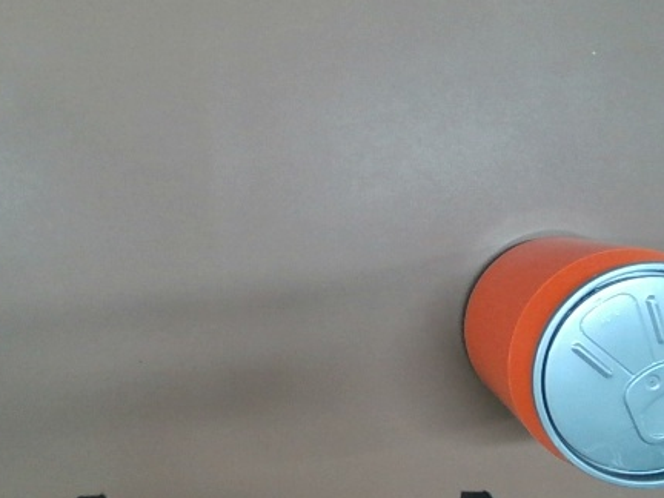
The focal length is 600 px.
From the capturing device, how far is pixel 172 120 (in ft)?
2.035

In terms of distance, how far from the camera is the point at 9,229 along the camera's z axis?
631 mm

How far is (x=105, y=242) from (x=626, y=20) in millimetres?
577

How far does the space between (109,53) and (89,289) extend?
247mm

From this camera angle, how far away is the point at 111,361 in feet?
2.098

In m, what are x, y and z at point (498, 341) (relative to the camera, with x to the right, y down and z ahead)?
(0.138, 0.078, 0.491)

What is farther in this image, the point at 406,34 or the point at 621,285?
the point at 406,34

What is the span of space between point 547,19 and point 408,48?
141 mm

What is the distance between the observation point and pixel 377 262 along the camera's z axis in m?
0.626

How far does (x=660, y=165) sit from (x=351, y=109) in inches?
12.60

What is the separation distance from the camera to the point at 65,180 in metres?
0.627

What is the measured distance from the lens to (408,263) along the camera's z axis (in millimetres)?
625

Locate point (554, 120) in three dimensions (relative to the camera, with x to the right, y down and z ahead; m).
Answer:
(0.225, -0.129, 0.612)

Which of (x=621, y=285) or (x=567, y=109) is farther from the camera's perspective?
(x=567, y=109)

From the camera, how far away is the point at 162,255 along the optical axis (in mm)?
630

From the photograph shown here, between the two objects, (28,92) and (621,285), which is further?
(28,92)

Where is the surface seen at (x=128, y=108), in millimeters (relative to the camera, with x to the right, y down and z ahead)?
(-211, -145, 620)

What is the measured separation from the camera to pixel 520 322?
1.504 feet

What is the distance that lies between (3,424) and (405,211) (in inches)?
19.80

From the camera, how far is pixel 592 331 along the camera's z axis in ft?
1.379

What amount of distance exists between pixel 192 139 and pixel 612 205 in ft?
1.437
